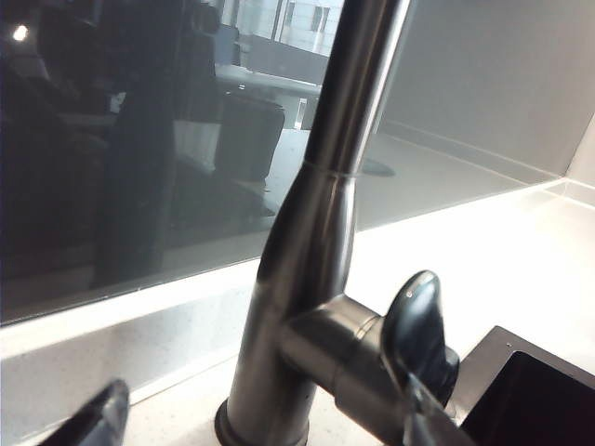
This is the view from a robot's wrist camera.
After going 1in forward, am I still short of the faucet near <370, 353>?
yes
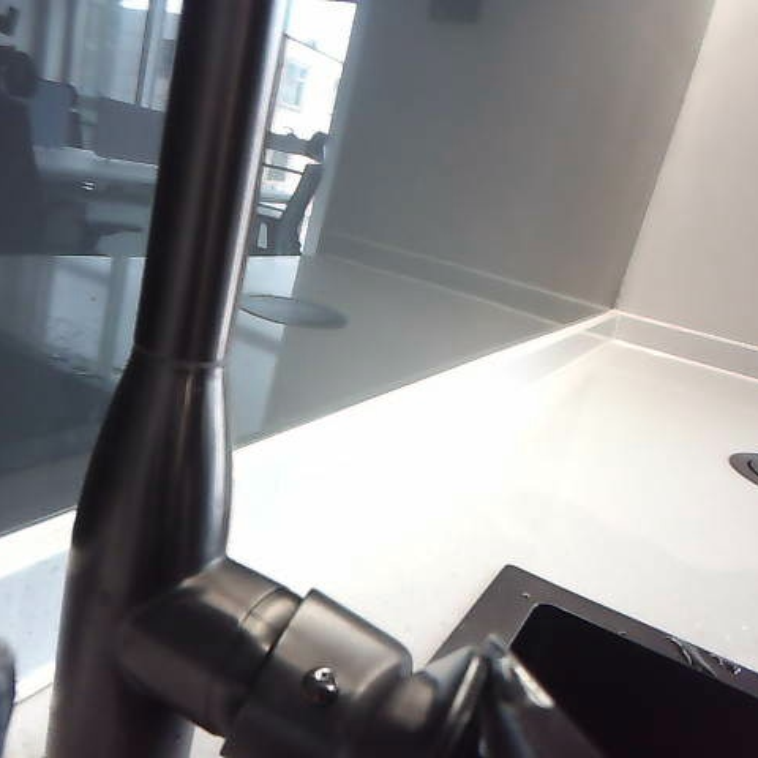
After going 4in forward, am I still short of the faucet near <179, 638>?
no
